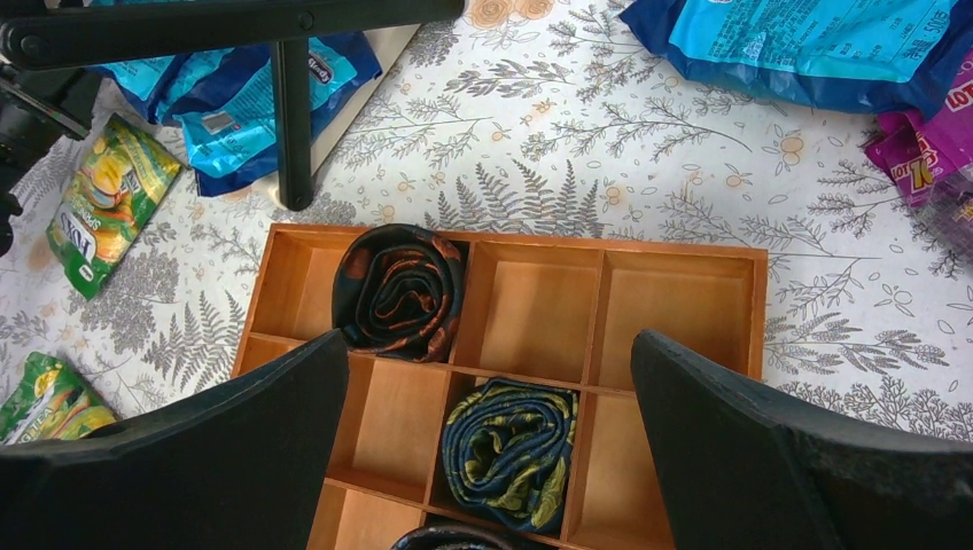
Q1. As seen in the frame, should the tray located at (566, 295) be carried up or down to reach the blue candy bag located at (856, 56)?
A1. Up

Q2. Does moving the gripper forward 20 centimeters result in the fingertips passing the tray located at (566, 295)?
A2. Yep

Q3. Given that the blue candy bag located at (856, 56) won't move, must the tray located at (566, 295) go left or right to reach it?
A3. Right

